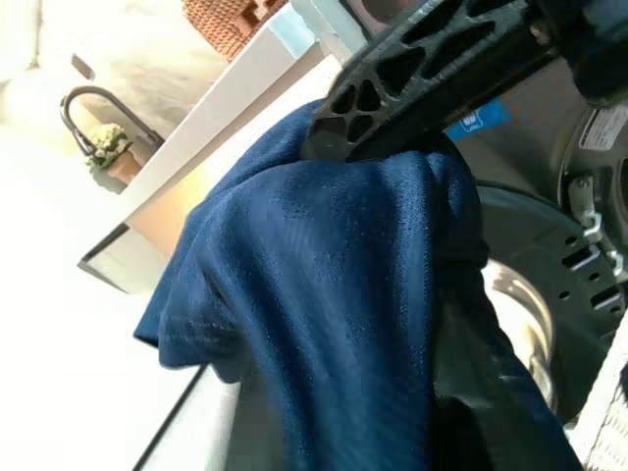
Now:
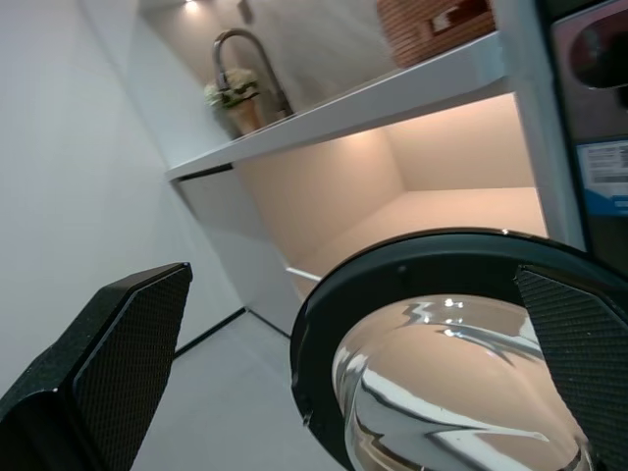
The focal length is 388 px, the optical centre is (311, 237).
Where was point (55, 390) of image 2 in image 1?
on the gripper
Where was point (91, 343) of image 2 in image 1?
on the gripper
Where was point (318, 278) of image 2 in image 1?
hidden
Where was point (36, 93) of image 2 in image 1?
out of view
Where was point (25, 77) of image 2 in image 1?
out of view
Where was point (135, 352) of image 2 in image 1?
on the gripper
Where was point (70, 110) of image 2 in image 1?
out of view
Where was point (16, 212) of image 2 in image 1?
out of view
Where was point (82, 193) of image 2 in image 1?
out of view
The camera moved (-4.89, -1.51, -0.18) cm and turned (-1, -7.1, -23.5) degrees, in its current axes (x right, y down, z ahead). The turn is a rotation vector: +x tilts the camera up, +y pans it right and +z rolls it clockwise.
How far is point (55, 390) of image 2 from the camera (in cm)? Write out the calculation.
In image 1: it moves with the camera, so can't triangulate
Depth by eye: about 6.0 cm
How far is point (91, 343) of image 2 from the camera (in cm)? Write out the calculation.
In image 1: it moves with the camera, so can't triangulate
Depth by eye: about 7.0 cm
